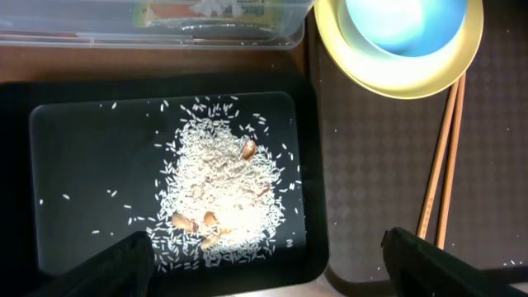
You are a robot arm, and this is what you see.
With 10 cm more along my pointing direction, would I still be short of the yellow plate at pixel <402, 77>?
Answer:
Yes
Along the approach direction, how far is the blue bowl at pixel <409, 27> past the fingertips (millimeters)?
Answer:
248 mm
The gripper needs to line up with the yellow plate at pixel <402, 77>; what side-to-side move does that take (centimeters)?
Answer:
Right by 14.6 cm
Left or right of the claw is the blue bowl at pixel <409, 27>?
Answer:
Right
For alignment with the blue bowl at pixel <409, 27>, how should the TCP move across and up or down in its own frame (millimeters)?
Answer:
Right by 157 mm, up by 64 mm
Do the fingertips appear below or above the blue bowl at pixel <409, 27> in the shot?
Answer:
Below
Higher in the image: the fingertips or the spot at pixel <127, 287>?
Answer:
The fingertips
